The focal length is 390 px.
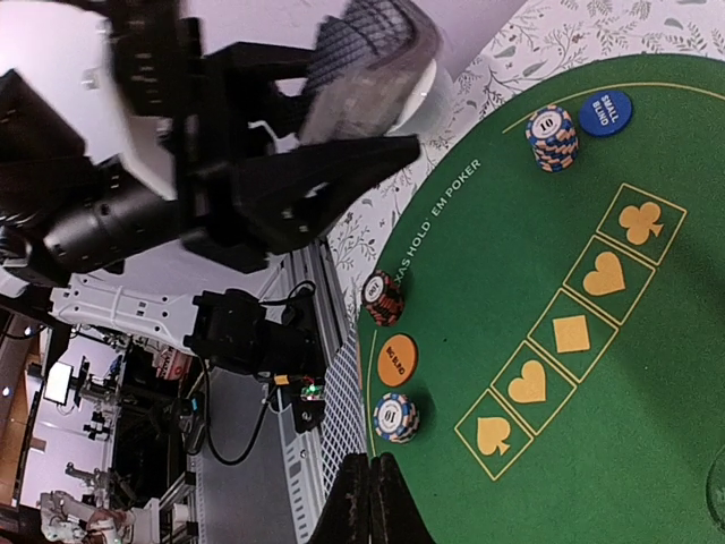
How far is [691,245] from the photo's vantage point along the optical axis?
0.586ft

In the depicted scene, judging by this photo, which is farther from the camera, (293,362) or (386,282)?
(293,362)

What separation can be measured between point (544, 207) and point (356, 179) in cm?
18.3

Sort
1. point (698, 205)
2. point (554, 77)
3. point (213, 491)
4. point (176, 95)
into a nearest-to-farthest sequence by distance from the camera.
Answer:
point (176, 95) < point (698, 205) < point (554, 77) < point (213, 491)

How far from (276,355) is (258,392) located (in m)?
0.157

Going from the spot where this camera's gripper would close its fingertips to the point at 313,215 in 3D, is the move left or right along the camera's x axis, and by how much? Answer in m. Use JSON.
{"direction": "left", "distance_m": 0.025}

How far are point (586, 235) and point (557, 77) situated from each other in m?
0.173

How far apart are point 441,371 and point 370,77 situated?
0.254 m

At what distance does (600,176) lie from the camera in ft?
0.810

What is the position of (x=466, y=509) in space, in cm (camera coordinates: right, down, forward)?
(7.5, 17.5, 23.9)

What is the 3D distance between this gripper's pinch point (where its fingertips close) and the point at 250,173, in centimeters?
10.7

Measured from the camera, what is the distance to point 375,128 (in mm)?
141

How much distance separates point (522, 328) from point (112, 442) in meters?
3.363

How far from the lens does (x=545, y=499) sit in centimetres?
19.8

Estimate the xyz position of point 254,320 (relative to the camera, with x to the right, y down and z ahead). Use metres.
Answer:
(-0.121, 0.056, 0.413)

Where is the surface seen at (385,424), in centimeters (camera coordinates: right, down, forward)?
(1.8, 12.8, 30.3)

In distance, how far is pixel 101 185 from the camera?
159 mm

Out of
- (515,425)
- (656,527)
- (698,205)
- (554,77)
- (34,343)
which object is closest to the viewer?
(656,527)

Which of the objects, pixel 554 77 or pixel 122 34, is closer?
pixel 122 34

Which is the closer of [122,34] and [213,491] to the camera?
[122,34]

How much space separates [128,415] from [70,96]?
137.93 inches

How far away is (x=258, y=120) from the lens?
18.4 cm

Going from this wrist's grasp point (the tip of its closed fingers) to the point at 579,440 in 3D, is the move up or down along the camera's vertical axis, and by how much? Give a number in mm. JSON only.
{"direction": "down", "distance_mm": 54}

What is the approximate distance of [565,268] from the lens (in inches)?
9.89

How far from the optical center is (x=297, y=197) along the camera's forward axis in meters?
0.147

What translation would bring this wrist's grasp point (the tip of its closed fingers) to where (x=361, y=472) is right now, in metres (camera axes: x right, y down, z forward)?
(-0.002, -0.005, -0.012)

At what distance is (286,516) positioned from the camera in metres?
0.400
